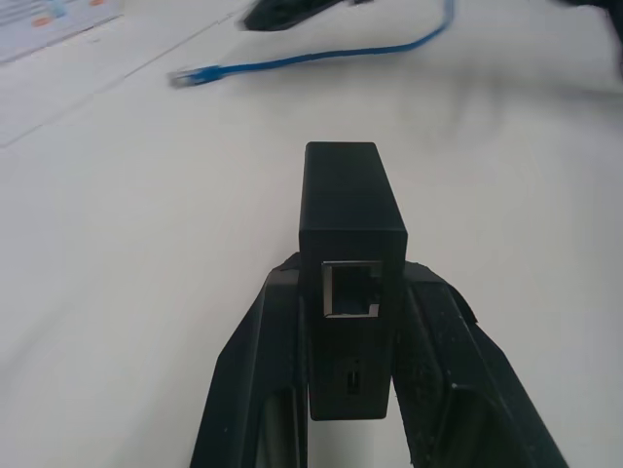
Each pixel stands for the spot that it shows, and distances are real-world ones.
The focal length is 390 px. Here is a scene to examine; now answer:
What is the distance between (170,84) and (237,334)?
0.29 meters

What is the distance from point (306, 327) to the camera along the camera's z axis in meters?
0.07

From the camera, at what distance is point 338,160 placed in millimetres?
98

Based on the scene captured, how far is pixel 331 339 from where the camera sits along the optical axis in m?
0.08

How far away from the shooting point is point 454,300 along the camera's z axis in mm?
71

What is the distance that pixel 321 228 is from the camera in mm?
69

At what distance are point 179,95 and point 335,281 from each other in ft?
0.90

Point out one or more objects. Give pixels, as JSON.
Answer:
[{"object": "blue Ethernet cable", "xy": [308, 58]}]

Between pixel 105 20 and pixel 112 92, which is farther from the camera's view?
pixel 105 20

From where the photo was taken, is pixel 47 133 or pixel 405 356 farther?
pixel 47 133

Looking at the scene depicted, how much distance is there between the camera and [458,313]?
0.07m

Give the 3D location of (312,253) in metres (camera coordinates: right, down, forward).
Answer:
(0.000, 0.003, 0.070)

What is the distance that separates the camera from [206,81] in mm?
306

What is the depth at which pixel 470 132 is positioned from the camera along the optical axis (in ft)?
0.90

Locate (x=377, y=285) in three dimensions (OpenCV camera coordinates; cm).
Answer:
(1.2, 0.9, 7.2)

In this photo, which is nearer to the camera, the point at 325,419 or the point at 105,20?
the point at 325,419

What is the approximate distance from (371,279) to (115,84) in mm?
320
